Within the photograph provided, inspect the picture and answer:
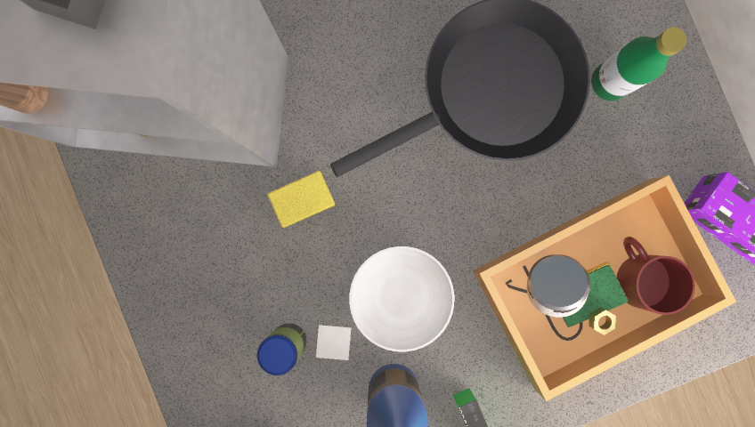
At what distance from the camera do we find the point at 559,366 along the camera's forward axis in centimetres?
106.6

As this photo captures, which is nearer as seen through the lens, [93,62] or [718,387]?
[93,62]

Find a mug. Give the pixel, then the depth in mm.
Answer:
[656,280], 1065 mm

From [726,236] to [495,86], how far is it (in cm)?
39.9

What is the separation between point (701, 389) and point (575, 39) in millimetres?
1279

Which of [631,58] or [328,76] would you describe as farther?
[328,76]

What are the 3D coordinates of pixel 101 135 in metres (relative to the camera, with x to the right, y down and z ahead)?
(-0.413, -0.117, 1.069)

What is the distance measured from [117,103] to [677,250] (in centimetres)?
80.9

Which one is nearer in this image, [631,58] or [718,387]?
[631,58]

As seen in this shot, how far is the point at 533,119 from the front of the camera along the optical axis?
1075 millimetres

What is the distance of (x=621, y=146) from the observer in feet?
3.537

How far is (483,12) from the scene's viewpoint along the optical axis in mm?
1055

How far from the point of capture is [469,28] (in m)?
1.073

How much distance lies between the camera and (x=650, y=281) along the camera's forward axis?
1.065 m

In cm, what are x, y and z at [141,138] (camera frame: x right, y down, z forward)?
(-35.4, -11.3, 106.9)

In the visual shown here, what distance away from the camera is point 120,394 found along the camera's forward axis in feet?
6.296

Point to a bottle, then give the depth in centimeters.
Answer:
(637, 64), 92.1 centimeters

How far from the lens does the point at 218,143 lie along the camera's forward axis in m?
1.069

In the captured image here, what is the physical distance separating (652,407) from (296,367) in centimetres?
124.1
